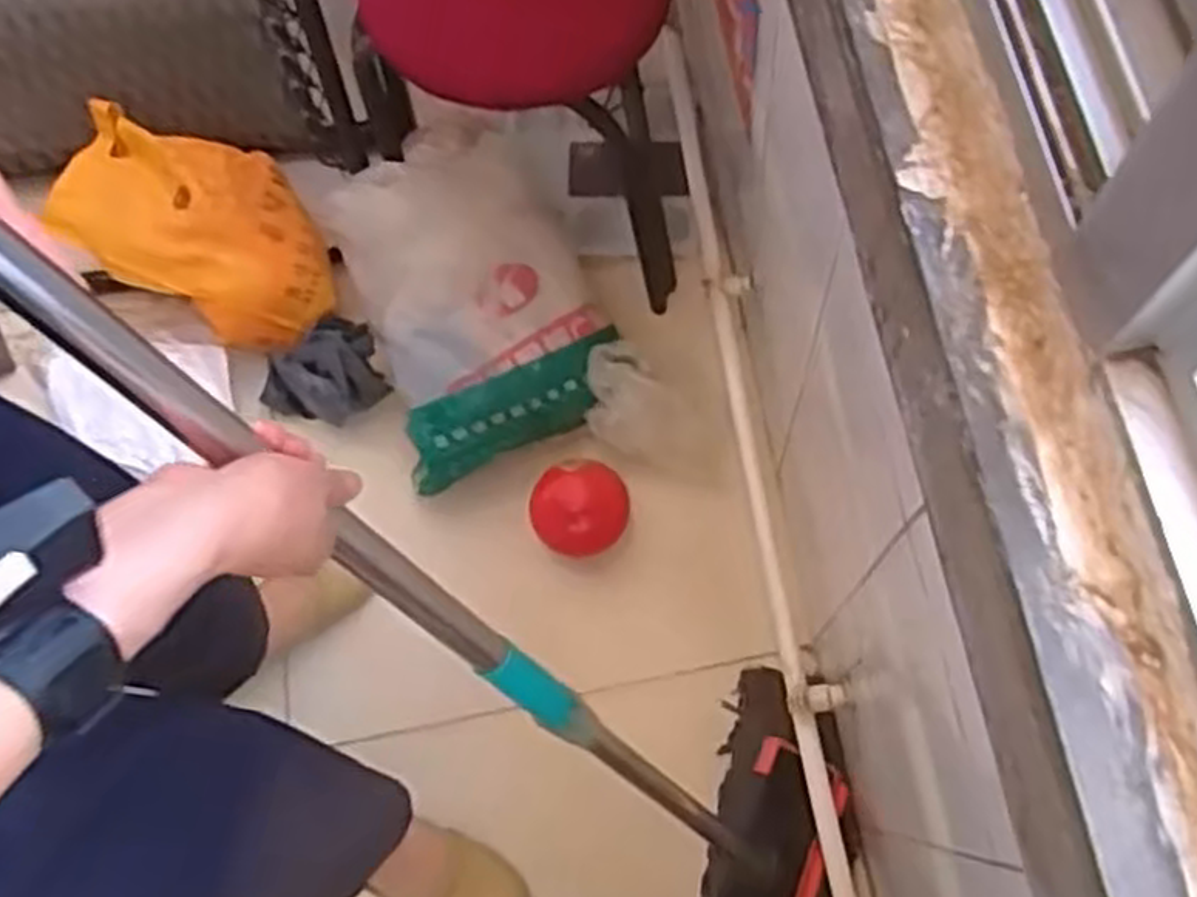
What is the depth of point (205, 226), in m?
1.205
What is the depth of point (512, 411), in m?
1.194
